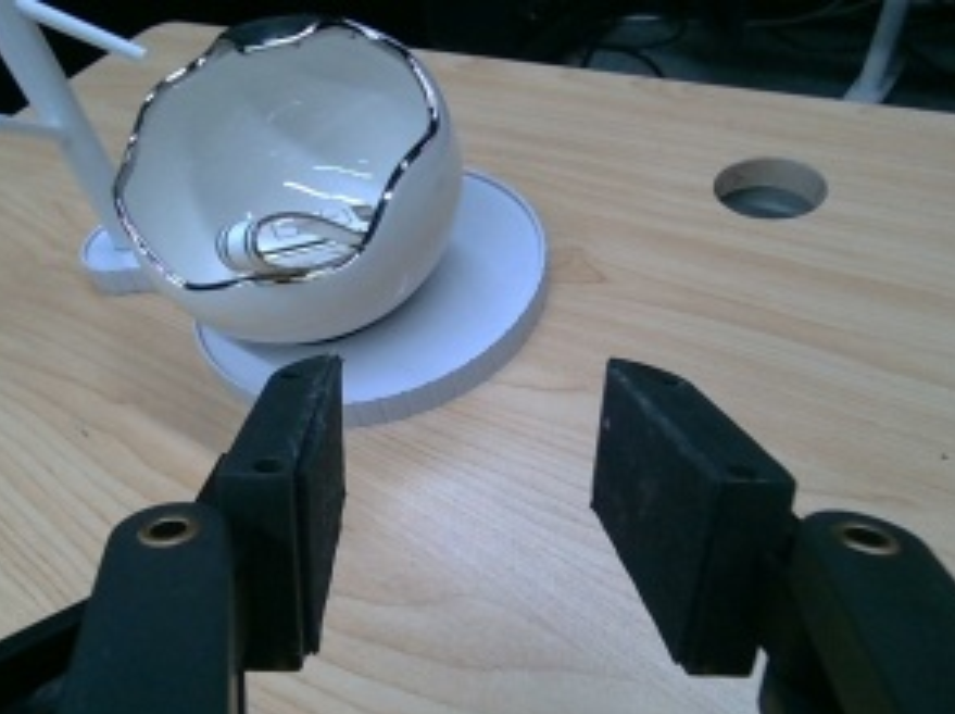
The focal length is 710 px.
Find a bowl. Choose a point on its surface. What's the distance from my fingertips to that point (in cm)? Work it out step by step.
Where the fingertips would meet: at (468, 432), depth ≈ 11.2 cm
Bowl: at (285, 190), depth ≈ 33.0 cm
Ahead = object depth - fingertip depth = 33.0 - 11.2 = 21.8 cm
Right of the fingertips ≈ -6.8 cm
Down from the fingertips ≈ -10.0 cm
Straight-line distance = √(ahead² + right² + down²) = √(21.8² + (-6.8)² + (-10.0)²) = 24.9 cm
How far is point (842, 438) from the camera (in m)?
0.247
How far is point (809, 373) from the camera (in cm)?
26.8
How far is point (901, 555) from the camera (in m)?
0.065
